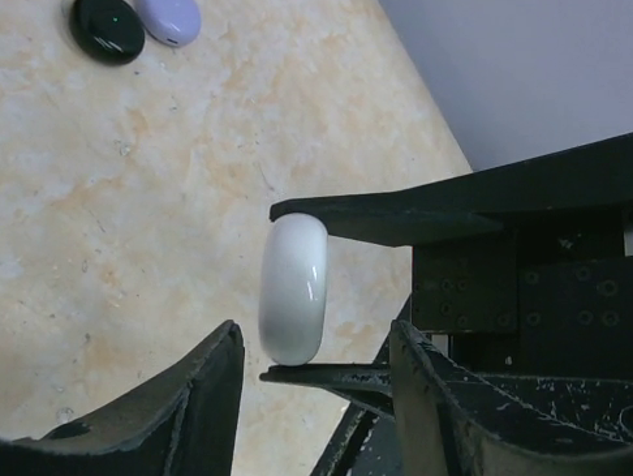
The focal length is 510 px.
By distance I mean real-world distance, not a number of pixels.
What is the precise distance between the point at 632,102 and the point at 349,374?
2.083ft

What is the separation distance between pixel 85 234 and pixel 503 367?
244mm

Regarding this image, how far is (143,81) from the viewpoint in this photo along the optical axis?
36.7 cm

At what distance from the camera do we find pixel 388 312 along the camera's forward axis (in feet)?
1.620

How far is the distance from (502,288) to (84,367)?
0.227 metres

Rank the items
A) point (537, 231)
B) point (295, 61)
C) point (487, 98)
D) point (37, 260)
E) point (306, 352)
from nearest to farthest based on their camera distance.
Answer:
point (306, 352)
point (537, 231)
point (37, 260)
point (295, 61)
point (487, 98)

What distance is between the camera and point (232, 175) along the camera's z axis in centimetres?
40.1

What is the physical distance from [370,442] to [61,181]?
0.310 meters

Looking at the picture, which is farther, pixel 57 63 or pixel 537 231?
pixel 57 63

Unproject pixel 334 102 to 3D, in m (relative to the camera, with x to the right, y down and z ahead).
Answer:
(0.018, -0.137, 0.527)

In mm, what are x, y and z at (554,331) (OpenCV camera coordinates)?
(82, 32, 174)

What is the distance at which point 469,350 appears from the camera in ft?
0.653

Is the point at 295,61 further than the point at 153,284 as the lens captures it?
Yes

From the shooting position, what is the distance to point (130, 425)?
7.4 centimetres

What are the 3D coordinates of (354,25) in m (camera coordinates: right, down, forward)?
(0.044, -0.243, 0.598)

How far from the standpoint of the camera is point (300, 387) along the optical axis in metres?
0.388

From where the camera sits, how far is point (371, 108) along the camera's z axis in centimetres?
57.4

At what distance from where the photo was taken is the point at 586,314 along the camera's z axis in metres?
0.167

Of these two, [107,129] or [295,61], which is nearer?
[107,129]

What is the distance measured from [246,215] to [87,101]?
0.136 m

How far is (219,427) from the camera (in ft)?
0.362

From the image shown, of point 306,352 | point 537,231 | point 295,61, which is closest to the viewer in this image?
point 306,352

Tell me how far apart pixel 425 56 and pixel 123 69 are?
18.26 inches
